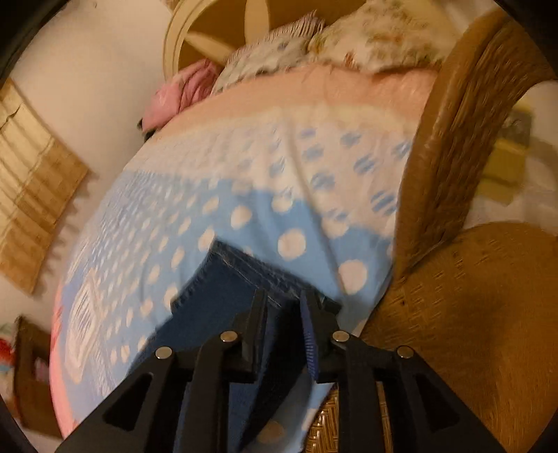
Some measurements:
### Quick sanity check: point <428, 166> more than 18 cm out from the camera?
no

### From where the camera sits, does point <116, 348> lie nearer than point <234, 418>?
no

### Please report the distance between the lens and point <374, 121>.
approx. 28.2 cm

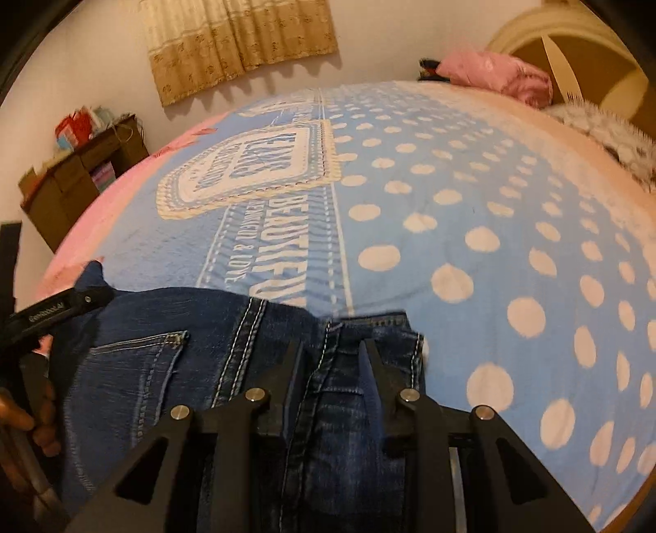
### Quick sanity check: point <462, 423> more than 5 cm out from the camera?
yes

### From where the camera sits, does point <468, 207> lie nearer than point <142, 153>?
yes

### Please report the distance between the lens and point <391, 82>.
approx. 106.8 cm

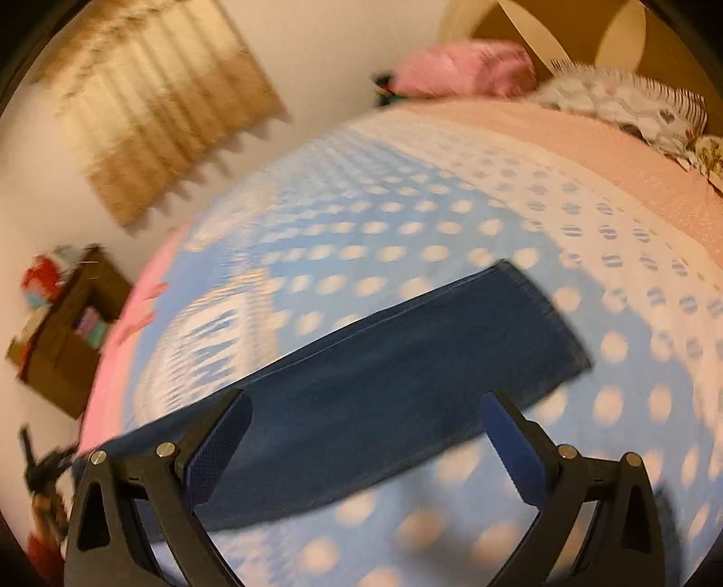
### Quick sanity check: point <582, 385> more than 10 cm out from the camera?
yes

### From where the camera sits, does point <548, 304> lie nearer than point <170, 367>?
yes

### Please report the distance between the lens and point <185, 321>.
approx. 46.6 cm

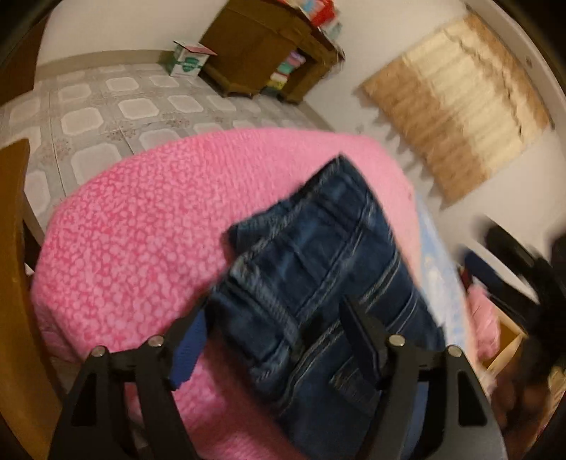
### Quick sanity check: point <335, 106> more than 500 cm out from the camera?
no

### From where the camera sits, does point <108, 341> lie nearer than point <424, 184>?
yes

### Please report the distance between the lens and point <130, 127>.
approx. 62.7 cm

